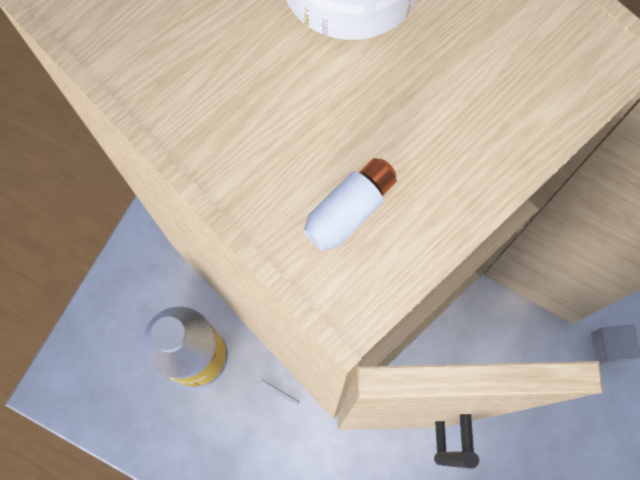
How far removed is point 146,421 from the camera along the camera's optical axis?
829mm

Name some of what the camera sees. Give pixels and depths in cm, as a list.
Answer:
- cube [615,344]: 81.4 cm

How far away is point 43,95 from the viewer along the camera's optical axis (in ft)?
5.535

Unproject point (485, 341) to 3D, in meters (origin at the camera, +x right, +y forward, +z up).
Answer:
(0.181, 0.850, -0.111)

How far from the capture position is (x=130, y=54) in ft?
1.297

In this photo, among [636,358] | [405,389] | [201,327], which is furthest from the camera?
[636,358]

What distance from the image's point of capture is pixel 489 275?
855 mm

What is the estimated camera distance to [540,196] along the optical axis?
1.994 ft

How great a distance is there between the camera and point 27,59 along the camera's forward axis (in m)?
1.710

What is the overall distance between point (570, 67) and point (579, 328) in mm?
521

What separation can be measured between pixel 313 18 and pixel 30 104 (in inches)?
57.19

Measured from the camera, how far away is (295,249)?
36.8cm

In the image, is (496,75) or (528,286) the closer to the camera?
(496,75)

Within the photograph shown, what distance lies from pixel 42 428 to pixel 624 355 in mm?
1123

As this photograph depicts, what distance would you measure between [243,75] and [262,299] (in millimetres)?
123

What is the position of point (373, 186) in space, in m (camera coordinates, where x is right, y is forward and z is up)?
(0.024, 0.355, 0.024)

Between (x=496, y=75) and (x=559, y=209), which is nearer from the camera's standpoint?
(x=496, y=75)

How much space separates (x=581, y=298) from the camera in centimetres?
76.8
